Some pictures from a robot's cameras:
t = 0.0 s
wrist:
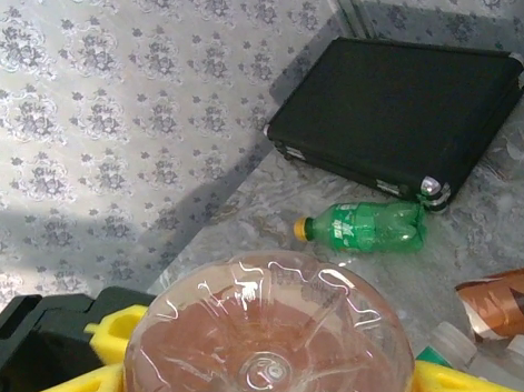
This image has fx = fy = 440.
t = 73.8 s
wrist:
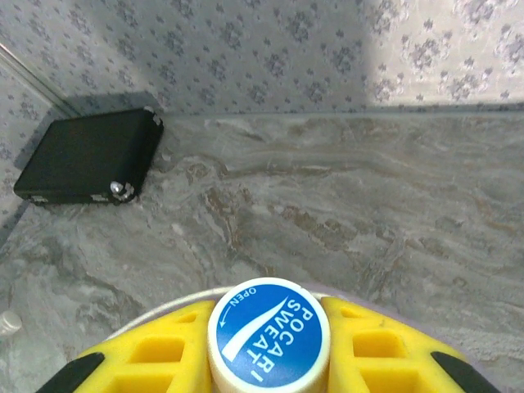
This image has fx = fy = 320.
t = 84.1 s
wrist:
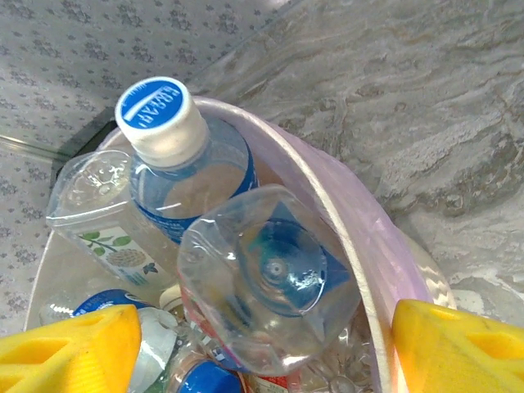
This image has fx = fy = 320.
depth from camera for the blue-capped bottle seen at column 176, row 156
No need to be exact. About 127 mm
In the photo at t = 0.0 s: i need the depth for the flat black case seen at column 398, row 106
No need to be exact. About 556 mm
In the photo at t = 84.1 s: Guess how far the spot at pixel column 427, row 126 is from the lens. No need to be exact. About 377 mm
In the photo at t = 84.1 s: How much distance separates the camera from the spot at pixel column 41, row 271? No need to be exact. About 228 mm
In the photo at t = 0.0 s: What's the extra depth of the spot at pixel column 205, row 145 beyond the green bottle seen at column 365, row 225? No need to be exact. About 222 mm
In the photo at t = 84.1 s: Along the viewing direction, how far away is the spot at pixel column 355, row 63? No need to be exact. About 454 mm
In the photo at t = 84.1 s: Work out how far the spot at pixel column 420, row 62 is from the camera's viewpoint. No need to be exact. About 397 mm
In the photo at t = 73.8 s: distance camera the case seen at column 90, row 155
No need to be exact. About 646 mm
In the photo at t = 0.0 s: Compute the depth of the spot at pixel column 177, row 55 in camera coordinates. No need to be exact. About 635 mm
